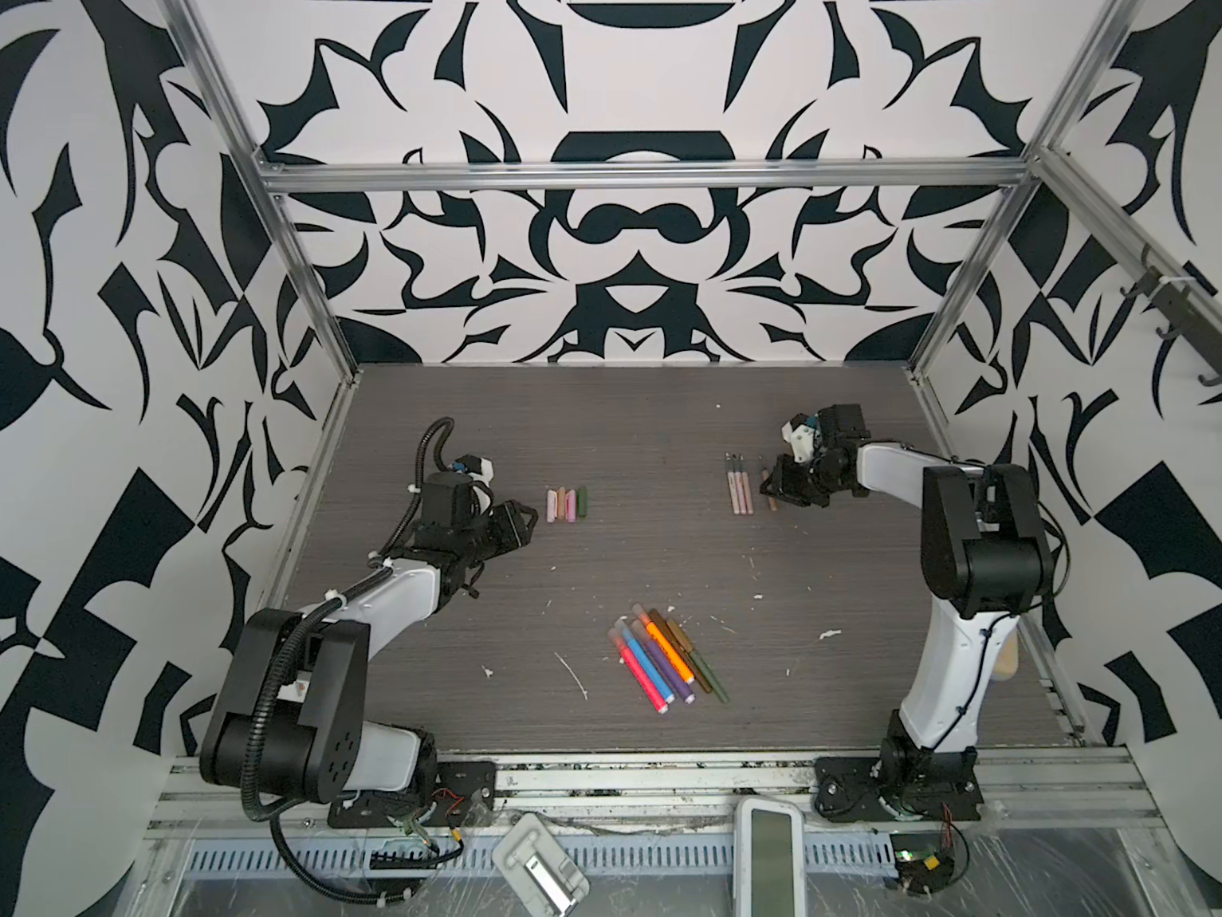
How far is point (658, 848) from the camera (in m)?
0.717
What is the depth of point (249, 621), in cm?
46.8
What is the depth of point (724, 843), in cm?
72.1
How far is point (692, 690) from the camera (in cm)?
83.0
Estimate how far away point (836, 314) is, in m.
1.191
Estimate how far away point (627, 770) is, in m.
0.780
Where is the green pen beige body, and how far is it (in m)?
(732, 478), 1.046 m
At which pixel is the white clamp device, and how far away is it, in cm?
(529, 846), 70.0 cm
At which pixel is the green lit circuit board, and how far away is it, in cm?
(923, 865), 71.1 cm
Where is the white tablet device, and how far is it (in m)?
(770, 832), 0.688 m
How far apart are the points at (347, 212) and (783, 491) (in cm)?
84.7
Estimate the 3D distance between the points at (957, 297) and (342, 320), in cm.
117.2
